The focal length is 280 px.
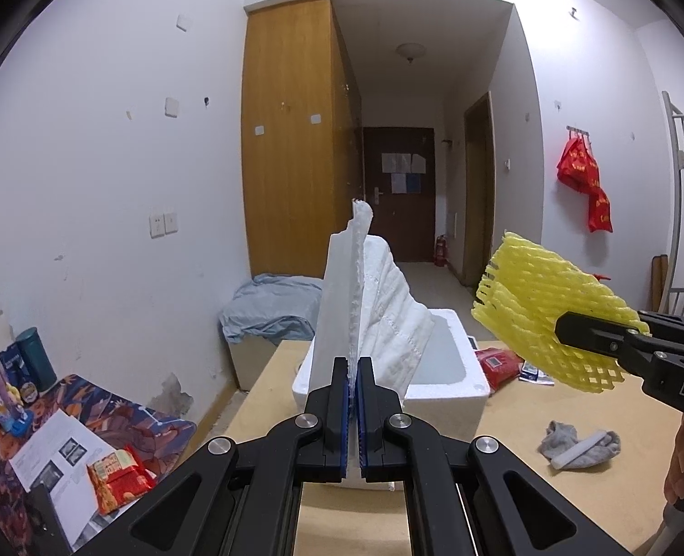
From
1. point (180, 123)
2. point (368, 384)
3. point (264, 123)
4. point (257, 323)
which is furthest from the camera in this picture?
point (264, 123)

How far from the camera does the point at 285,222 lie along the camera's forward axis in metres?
1.693

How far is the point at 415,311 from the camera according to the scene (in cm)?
16.8

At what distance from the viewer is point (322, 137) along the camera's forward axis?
1.505 meters

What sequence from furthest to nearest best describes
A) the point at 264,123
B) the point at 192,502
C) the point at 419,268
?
the point at 419,268 > the point at 264,123 > the point at 192,502

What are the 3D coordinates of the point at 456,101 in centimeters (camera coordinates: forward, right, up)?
(275.0, 138.1, 220.6)

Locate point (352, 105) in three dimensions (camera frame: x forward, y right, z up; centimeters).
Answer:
(245.9, 9.0, 175.6)

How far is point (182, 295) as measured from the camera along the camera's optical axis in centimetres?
111.9

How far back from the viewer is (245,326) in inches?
53.24

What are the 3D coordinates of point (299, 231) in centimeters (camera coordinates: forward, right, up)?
(170.0, -25.9, 28.6)

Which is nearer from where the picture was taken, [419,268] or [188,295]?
[188,295]

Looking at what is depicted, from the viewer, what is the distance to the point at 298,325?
1.325m

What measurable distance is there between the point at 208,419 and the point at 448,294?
8.374 ft

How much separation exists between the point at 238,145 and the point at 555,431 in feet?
6.250

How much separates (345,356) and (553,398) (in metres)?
0.469

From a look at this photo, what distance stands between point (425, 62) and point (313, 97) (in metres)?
1.822

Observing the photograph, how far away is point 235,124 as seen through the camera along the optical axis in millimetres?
1462

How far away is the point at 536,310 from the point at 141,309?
3.726 feet

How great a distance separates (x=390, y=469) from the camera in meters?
0.063

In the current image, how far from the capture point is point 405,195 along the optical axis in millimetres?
3923

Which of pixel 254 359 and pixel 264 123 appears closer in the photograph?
pixel 254 359

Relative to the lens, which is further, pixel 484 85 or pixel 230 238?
pixel 484 85

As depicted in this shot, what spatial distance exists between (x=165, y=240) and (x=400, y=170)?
353.6 cm
